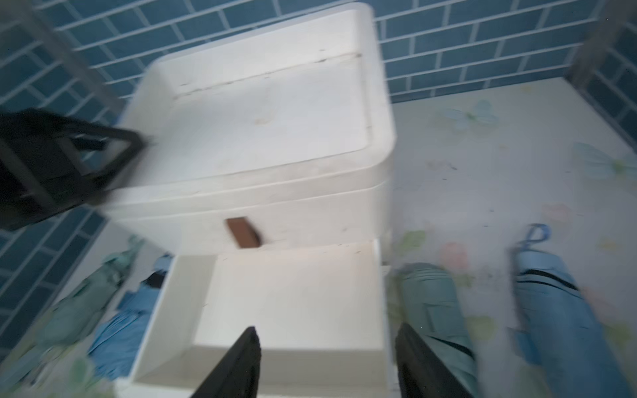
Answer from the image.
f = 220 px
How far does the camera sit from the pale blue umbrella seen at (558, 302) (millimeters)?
257mm

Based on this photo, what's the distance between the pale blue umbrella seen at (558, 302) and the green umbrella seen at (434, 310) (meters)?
0.135m

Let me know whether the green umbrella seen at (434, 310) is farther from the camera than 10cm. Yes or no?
yes

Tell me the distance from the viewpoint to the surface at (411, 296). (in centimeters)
30.4cm

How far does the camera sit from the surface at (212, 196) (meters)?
0.173m

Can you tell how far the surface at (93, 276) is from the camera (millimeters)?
434mm

